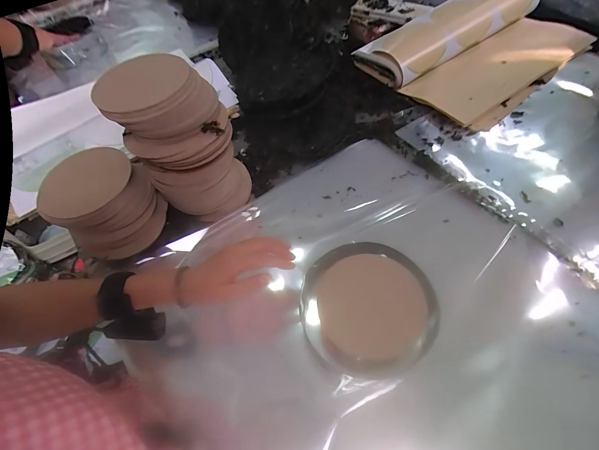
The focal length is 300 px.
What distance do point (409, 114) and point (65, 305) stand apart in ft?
2.287

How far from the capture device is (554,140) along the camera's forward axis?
1.984 feet

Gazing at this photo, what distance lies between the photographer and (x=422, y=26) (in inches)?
28.39

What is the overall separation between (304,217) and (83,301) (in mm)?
337

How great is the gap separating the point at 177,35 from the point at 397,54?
0.659 m

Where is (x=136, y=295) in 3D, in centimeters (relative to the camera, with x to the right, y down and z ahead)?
(-19.1, 8.3, 35.3)

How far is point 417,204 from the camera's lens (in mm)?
477

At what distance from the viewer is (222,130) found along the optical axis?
443 millimetres

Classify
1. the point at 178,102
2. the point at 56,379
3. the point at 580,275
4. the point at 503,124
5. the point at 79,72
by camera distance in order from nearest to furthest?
the point at 56,379
the point at 178,102
the point at 580,275
the point at 503,124
the point at 79,72

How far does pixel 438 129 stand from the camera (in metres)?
0.638

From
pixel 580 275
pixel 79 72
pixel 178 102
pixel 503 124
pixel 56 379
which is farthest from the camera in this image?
pixel 79 72

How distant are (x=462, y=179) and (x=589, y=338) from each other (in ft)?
0.973

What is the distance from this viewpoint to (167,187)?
1.574 ft

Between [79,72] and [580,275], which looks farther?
[79,72]

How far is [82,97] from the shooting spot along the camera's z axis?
83.7 centimetres

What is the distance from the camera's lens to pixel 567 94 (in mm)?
680

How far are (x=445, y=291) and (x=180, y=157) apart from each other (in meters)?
0.443

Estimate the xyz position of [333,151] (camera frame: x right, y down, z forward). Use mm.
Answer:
(70, -152, 624)

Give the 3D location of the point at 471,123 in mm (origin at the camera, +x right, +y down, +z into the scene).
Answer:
(358, -212, 627)

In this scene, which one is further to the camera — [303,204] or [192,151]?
[303,204]

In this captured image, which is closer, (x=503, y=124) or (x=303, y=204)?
(x=303, y=204)

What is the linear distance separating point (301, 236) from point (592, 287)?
0.448 meters

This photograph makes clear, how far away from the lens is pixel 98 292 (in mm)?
347
